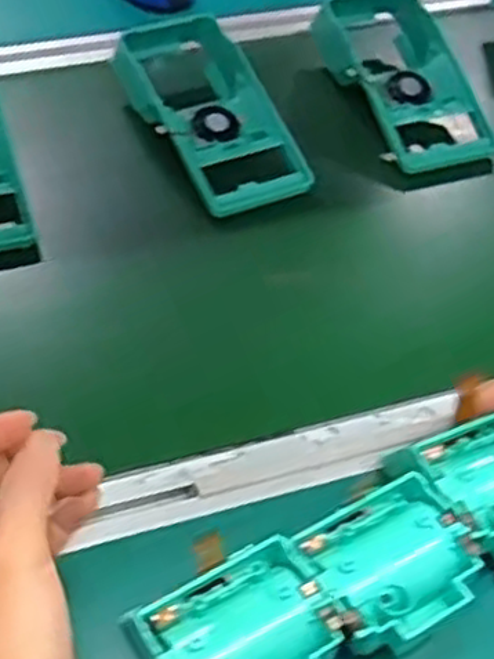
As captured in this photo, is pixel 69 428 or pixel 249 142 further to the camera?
pixel 249 142

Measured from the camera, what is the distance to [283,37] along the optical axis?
2.487 ft

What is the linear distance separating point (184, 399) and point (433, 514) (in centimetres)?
23.3

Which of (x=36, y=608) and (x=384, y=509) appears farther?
(x=384, y=509)

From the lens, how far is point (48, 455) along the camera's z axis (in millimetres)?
368

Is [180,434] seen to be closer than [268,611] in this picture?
No

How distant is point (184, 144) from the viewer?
63.2cm

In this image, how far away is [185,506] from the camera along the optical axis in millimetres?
450

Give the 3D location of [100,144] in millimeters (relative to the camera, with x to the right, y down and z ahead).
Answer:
(-109, -135, 668)

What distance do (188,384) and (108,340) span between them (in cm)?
6.1

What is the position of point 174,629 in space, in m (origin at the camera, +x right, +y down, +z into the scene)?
(-0.030, 0.124, 0.357)

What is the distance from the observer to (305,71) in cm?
73.5

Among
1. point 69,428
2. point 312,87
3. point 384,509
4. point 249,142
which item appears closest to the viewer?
point 384,509

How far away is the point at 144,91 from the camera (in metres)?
0.651

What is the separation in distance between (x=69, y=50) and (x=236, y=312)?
253mm

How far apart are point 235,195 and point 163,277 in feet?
0.249

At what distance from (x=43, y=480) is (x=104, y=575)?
10.3 cm

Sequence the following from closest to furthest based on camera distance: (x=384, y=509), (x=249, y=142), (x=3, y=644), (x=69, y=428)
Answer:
1. (x=3, y=644)
2. (x=384, y=509)
3. (x=69, y=428)
4. (x=249, y=142)

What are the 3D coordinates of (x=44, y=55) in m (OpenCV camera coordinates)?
(-0.152, -0.204, 0.687)

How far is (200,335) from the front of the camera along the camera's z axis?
59.7cm

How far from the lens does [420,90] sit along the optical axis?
69.9cm

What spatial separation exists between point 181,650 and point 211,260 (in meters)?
0.308

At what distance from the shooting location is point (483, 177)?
657mm
